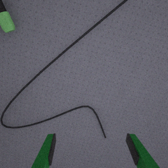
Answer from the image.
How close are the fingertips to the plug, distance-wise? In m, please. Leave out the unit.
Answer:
0.214
